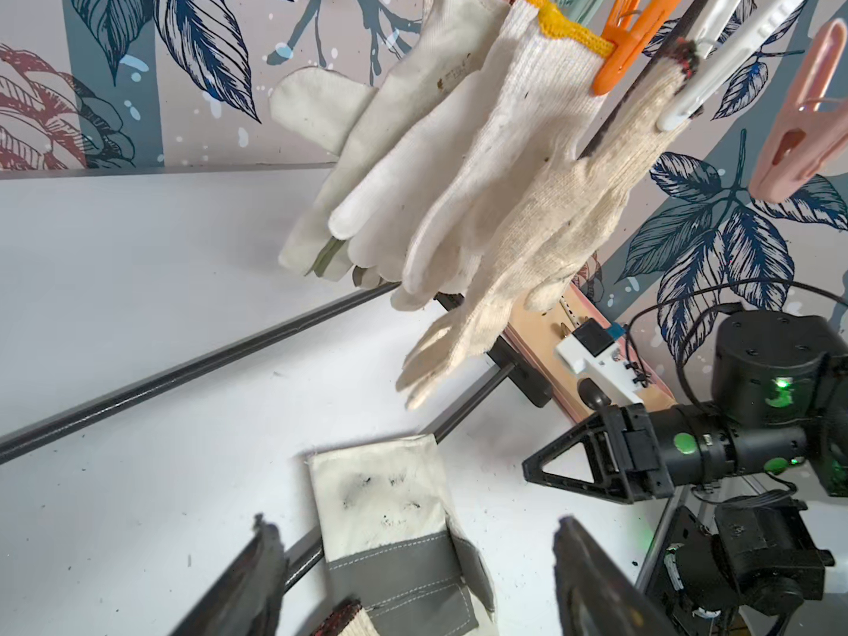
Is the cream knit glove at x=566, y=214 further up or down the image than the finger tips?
Up
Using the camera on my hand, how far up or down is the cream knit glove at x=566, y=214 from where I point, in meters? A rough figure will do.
Up: 0.04 meters
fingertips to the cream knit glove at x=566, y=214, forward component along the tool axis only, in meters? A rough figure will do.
0.14 meters
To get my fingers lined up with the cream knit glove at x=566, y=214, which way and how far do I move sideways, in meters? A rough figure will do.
Right: 0.08 meters
